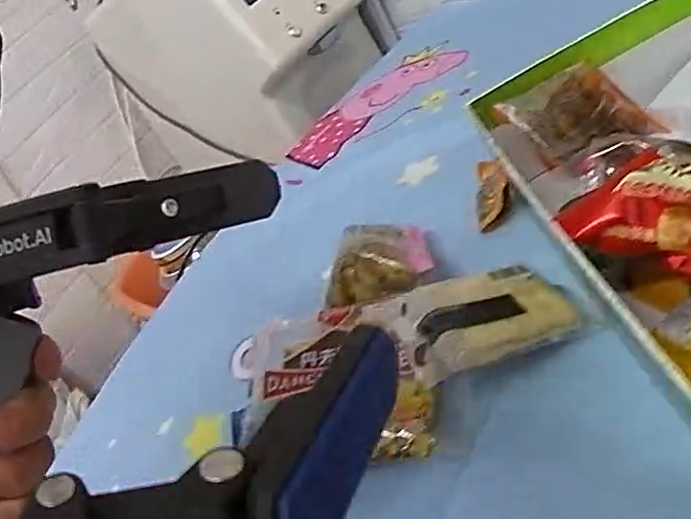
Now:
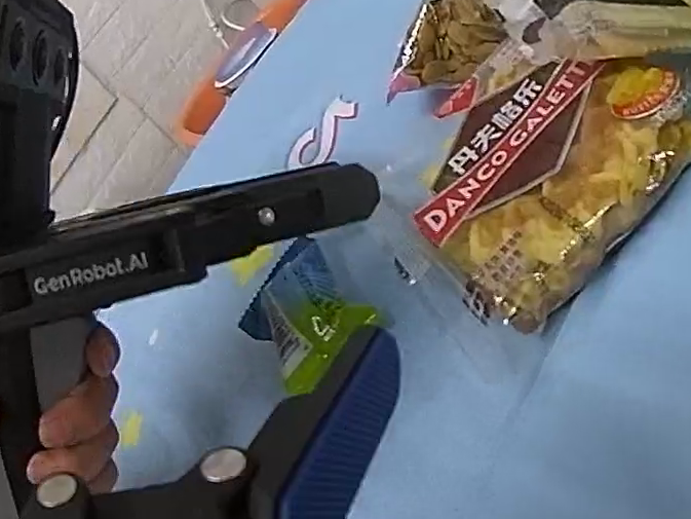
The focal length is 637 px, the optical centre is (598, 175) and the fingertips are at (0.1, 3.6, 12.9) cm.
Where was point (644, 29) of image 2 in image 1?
[490, 343]
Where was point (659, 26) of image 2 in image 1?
[501, 339]
